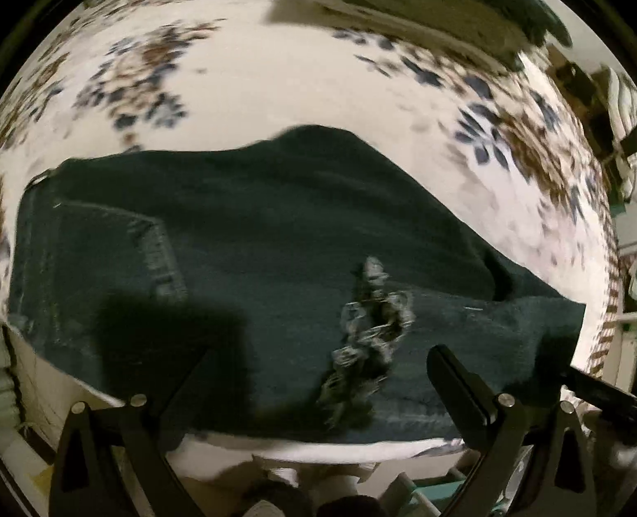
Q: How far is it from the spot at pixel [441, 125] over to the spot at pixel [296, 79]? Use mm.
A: 145
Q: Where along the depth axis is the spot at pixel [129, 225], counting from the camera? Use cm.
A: 14.3
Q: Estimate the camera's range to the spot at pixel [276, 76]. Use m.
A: 0.185
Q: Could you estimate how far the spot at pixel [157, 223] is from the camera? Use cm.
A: 15.0
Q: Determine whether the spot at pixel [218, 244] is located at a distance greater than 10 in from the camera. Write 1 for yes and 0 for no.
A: 0
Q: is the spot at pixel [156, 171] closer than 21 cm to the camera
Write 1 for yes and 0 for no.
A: 1
